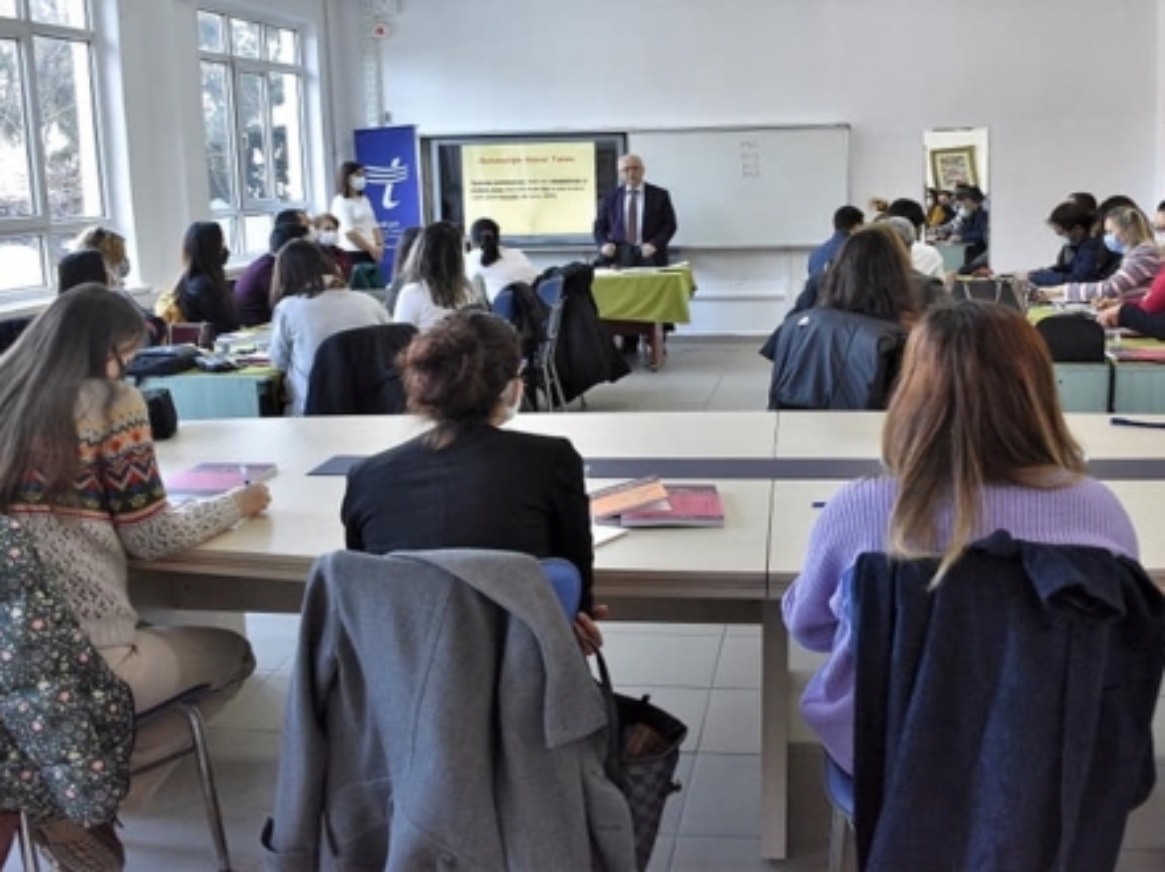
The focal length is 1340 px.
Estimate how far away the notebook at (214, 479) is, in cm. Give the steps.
Endpoints: (165, 483), (277, 471)
Actual span ≈ 24.7 cm
Span in pixels = √((277 − 165)² + (483 − 471)²) = 113 px
Depth = focal length × actual span ÷ span in pixels = 1340 × 24.7 ÷ 113 = 292.9 cm
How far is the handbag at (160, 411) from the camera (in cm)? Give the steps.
Endpoints: (156, 388), (168, 439)
Actual span ≈ 13.5 cm
Span in pixels = √((168 − 156)² + (439 − 388)²) = 52 px
Depth = focal length × actual span ÷ span in pixels = 1340 × 13.5 ÷ 52 = 347.9 cm
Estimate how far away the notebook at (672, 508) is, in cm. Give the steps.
Endpoints: (617, 516), (724, 516)
Actual span ≈ 20.0 cm
Span in pixels = 724 − 617 = 107 px
Depth = focal length × actual span ÷ span in pixels = 1340 × 20.0 ÷ 107 = 250.5 cm
